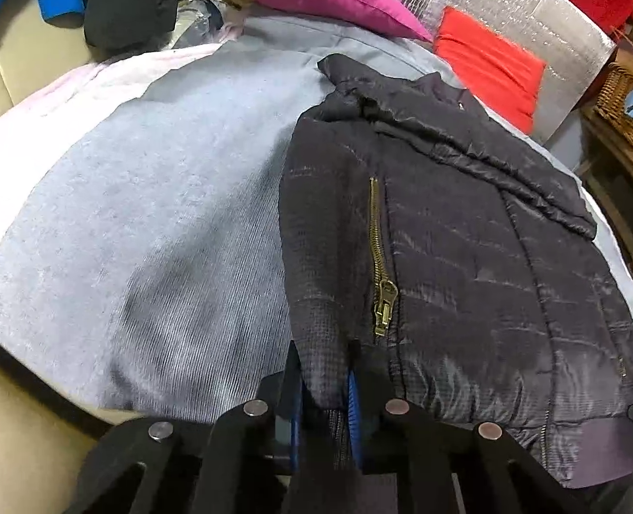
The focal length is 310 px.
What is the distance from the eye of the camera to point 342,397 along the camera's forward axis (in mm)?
100

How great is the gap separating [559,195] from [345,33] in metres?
0.501

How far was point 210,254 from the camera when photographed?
0.189 metres

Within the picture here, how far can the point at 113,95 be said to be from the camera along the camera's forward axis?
0.926 ft

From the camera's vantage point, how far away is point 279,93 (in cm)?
34.8

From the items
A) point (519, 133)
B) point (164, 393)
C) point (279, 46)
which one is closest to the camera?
point (164, 393)

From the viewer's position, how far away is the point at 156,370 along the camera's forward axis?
14.0 centimetres

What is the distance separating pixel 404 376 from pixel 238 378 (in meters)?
0.090

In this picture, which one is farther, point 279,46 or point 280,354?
point 279,46

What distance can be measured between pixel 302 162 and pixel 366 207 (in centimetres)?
5.8

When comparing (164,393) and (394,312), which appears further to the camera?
(394,312)

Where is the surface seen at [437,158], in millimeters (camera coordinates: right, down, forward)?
(127, -105, 296)

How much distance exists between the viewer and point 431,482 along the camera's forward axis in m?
0.049

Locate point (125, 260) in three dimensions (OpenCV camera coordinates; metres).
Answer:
(-0.123, 0.001, 0.170)

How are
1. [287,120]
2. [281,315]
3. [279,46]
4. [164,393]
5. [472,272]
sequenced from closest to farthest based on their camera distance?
[164,393], [281,315], [472,272], [287,120], [279,46]

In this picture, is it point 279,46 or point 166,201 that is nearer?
point 166,201

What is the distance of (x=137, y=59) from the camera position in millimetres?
344

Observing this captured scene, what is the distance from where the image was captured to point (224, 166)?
9.51 inches

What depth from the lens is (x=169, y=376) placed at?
140 millimetres

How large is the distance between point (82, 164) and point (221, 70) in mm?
250

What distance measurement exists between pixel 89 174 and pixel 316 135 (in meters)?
0.200

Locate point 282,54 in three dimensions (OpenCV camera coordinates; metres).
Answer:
(-0.060, -0.355, 0.452)

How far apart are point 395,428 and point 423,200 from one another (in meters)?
0.223
